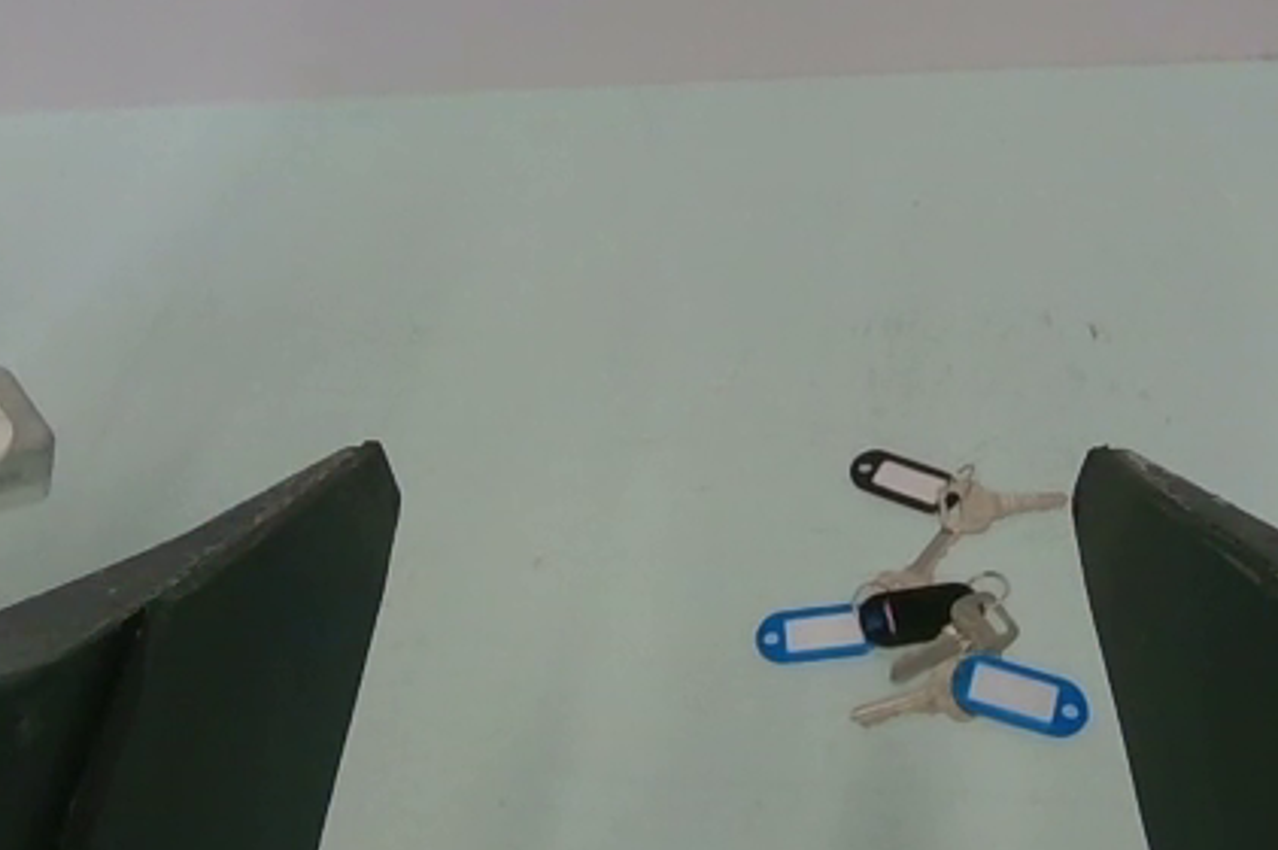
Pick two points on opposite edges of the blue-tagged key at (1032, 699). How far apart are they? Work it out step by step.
Real span ≈ 4.9 cm
Endpoints: (953, 676), (1087, 715)
Span in the image = √((1087 - 953)² + (715 - 676)²) = 140 px
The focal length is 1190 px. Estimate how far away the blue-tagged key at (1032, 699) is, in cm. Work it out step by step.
Depth = focal length × real span / span in the image = 1190 × 4.9 / 140 = 41.6 cm
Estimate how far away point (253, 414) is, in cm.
58.7
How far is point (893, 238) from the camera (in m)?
0.629
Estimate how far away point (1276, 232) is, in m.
0.600
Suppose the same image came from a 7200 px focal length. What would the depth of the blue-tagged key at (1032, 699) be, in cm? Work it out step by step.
Depth = focal length × real span / span in the image = 7200 × 4.9 / 140 = 252.0 cm
